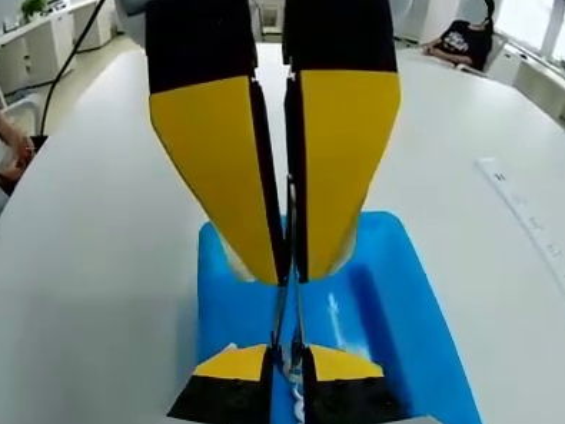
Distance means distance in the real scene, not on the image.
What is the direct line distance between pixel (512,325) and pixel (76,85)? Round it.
126 inches.
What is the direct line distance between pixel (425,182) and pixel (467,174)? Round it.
3 inches.
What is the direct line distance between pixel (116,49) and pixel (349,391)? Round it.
162 inches.
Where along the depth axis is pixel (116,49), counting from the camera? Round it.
116 inches.
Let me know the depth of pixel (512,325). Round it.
7 inches.
